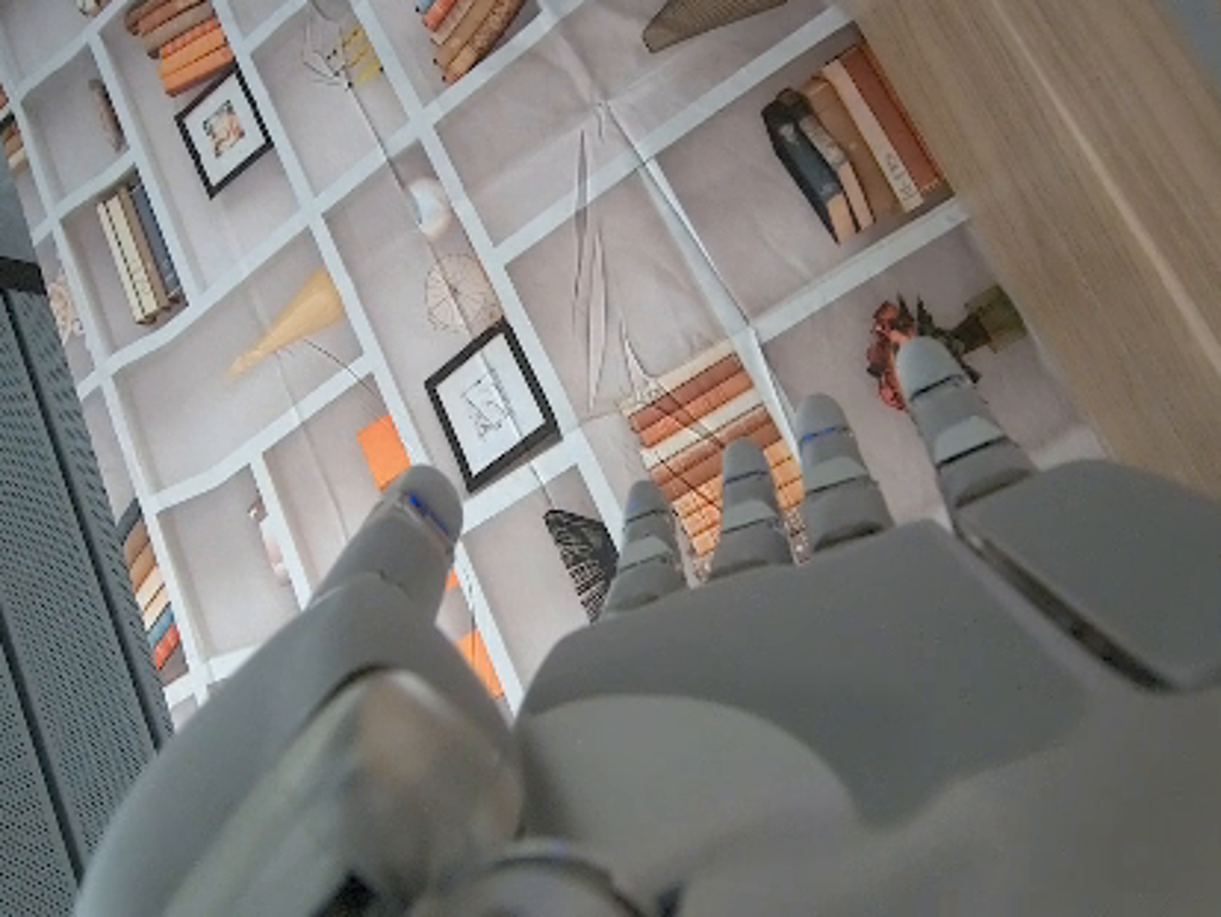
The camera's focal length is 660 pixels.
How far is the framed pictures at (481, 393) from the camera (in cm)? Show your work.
Physical span ≈ 10.4 cm
Opposite edges: (461, 353), (517, 463)
Apparent span = √((517 - 461)² + (463 - 353)²) = 123 px
Distance = focal length · physical span / apparent span = 660 · 10.4 / 123 = 55.8 cm
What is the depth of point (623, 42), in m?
0.56
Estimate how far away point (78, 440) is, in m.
1.43
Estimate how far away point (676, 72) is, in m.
0.55
